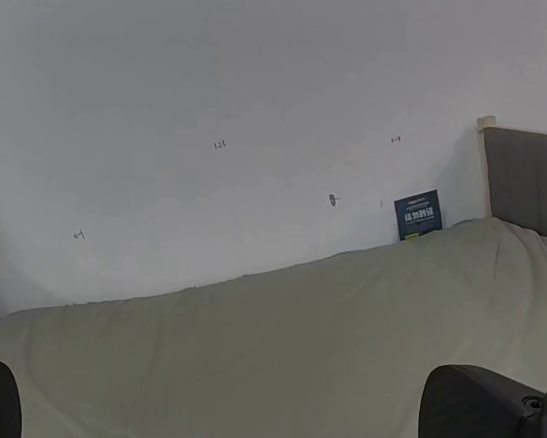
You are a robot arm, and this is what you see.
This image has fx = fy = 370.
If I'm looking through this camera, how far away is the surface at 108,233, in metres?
1.348 metres

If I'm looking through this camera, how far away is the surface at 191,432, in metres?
0.633 metres

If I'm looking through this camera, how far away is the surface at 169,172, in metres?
1.292 metres

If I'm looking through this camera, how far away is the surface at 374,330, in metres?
0.836 metres

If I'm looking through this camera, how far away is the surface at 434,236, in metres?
1.245 metres

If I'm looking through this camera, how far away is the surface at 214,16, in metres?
1.152 metres

